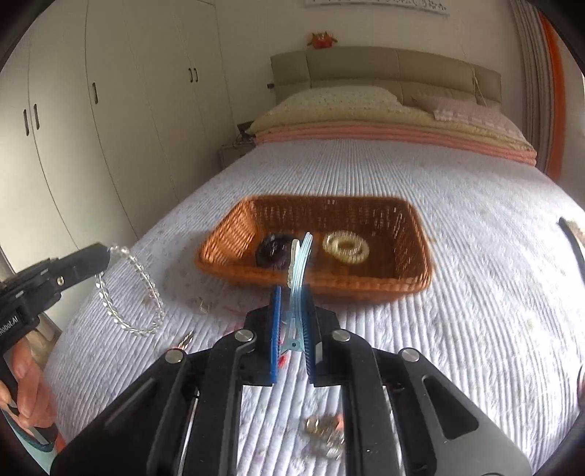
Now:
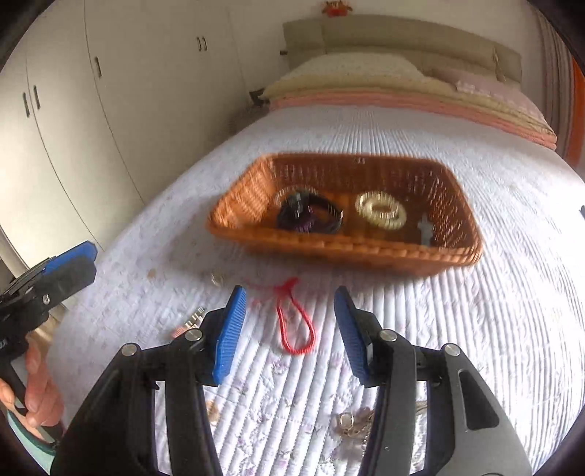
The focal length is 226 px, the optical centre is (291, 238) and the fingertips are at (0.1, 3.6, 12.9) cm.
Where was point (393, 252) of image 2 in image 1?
[348, 284]
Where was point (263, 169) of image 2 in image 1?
[244, 210]
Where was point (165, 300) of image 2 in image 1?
[159, 323]
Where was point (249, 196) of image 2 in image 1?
[231, 235]
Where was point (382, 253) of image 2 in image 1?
[339, 286]
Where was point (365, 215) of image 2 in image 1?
[330, 252]
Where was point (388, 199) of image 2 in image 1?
[353, 237]
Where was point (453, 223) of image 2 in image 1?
[410, 255]
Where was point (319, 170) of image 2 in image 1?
[294, 210]
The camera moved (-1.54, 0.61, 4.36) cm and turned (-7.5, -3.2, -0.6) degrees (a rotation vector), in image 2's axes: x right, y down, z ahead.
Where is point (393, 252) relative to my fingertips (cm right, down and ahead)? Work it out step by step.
In image 1: (348, 284)
Lens distortion: too large to triangulate
Depth ≈ 16.5 cm
Right of the camera ≈ 8.0 cm
Down from the camera ≈ 1.1 cm
Offset = (right, down, depth) - fingertips = (8.0, 1.1, 16.5) - (0.1, 3.6, 12.9) = (7.9, -2.5, 3.6) cm
Would closing now pinch that exact spot? no
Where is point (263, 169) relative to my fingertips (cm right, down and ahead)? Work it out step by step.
In image 1: (244, 210)
Lens distortion: too large to triangulate
Depth ≈ 33.1 cm
Right of the camera ≈ -4.3 cm
Down from the camera ≈ -10.5 cm
Offset = (right, down, depth) - fingertips = (-4.3, -10.5, 33.1) - (0.1, 3.6, 12.9) = (-4.4, -14.1, 20.2) cm
Would closing now pinch that exact spot? no
